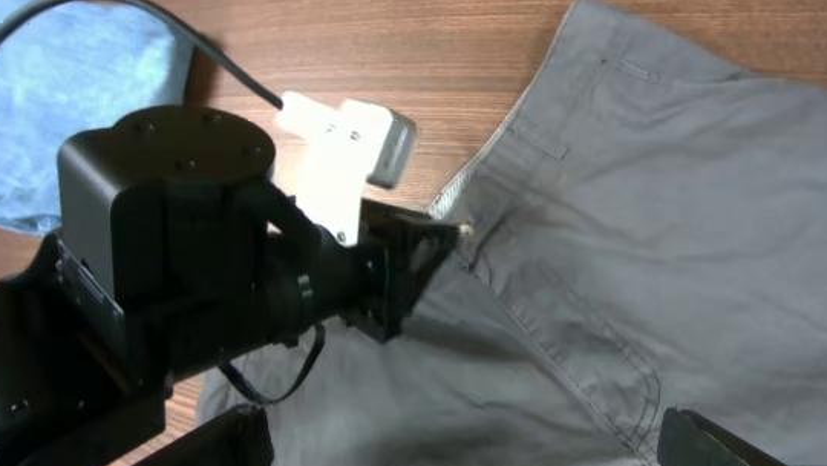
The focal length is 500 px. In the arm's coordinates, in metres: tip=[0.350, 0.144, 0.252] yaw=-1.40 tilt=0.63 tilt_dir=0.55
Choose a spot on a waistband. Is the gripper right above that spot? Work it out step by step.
Waistband: pixel (492, 164)
Spot straight below the gripper: (564, 355)
Offset right in the image ≈ -0.050 m
Offset up in the image ≈ 0.141 m
Image right, in the arm's axes = (cos(yaw), sin(yaw)) = (cos(-1.40), sin(-1.40)) = (0.170, -0.985)
Image up, in the arm's axes = (-sin(yaw), cos(yaw)) = (0.985, 0.170)
Move = offset right × image right + offset up × image up = -0.050 × (0.170, -0.985) + 0.141 × (0.985, 0.170) = (0.130, 0.073) m
New position = tip + move = (0.350, 0.144) + (0.130, 0.073) = (0.480, 0.217) m
Distance to move = √(0.130² + 0.073²) = 0.149 m
Lined up (within 0.02 m)? 0.149 ≥ 0.02, so no
